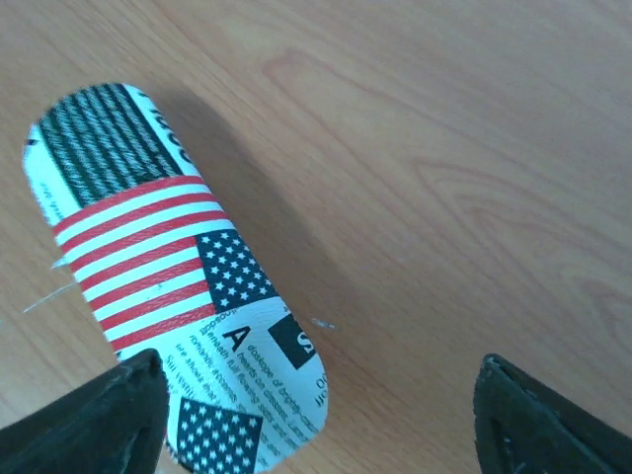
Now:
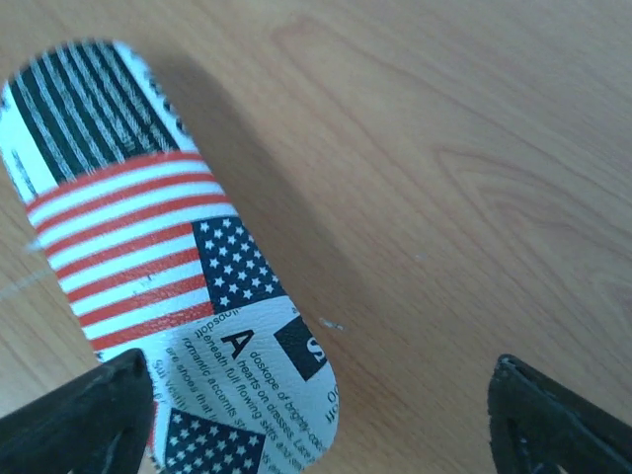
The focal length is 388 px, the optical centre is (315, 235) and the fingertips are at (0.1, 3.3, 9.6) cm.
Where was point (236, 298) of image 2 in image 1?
[235, 300]
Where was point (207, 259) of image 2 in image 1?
[209, 267]
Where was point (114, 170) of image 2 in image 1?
[127, 194]
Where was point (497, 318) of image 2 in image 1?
[475, 313]
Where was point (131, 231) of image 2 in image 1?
[143, 246]
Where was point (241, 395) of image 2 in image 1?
[241, 383]
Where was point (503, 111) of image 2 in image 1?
[475, 125]
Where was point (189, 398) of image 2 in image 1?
[196, 387]
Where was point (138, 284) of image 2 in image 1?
[151, 291]
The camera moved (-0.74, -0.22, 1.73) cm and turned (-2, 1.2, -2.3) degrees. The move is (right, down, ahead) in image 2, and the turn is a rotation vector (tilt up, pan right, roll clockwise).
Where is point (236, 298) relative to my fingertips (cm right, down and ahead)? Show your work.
In image 1: (235, 300)
Lens distortion: small
Corrected for the turn = (235, 300) rotated by (2, -1.2, 2.3) degrees = (225, 283)
Parallax in y = 283 − 298 = -15 px
Pixels from centre = 283 − 235 = 48 px
Depth = (focal length × move down − pixels from centre × move ahead) / parallax = (388 × (-0.22) − 48 × 1.73) / (-15) = (-85.36 − 83.04) / (-15) = -168.4 / (-15) = 11.2 cm
Right of the camera = (x − centre x) × depth / focal length = (236 − 315) × 11.2 / 388 = -2.3 cm
Down from the camera = (y − centre y) × depth / focal length = (298 − 235) × 11.2 / 388 = 1.8 cm
From the fingertips = (right, down, depth) − fingertips = (-2.3, 1.8, 11.2) − (0.1, 3.3, 9.6) = (-2.4, -1.5, 1.6) cm
If I closed now, would that point be between the fingertips? no
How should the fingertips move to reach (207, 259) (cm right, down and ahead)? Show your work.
In image 1: (209, 267)
Lens distortion: small
Corrected for the turn = (209, 267) rotated by (2, -1.2, 2.3) degrees = (200, 249)
Parallax in y = 249 − 259 = -10 px
Pixels from centre = 249 − 235 = 14 px
Depth = (focal length × move down − pixels from centre × move ahead) / parallax = (388 × (-0.22) − 14 × 1.73) / (-10) = (-85.36 − 24.22) / (-10) = -109.58 / (-10) = 11.0 cm
Right of the camera = (x − centre x) × depth / focal length = (207 − 315) × 11.0 / 388 = -3.1 cm
Down from the camera = (y − centre y) × depth / focal length = (259 − 235) × 11.0 / 388 = 0.7 cm
From the fingertips = (right, down, depth) − fingertips = (-3.1, 0.7, 11.0) − (0.1, 3.3, 9.6) = (-3.2, -2.6, 1.4) cm
If I closed now, would that point be between the fingertips? no
